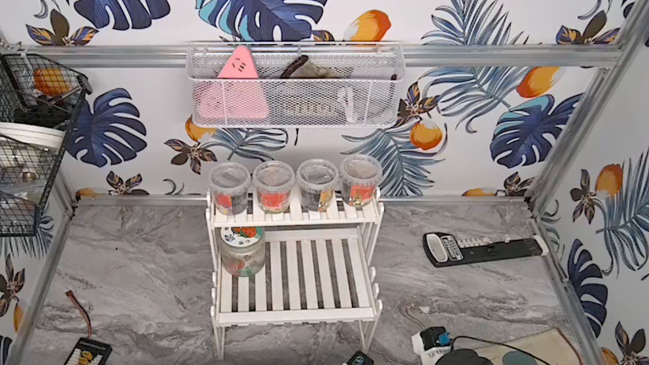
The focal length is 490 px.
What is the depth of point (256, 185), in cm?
79.0
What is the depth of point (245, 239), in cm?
87.9
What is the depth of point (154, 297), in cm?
106.6
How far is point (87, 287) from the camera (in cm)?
107.8
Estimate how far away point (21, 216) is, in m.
0.768
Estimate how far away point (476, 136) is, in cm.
113.3
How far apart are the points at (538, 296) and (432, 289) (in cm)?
22.6
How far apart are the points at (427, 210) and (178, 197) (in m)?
0.633
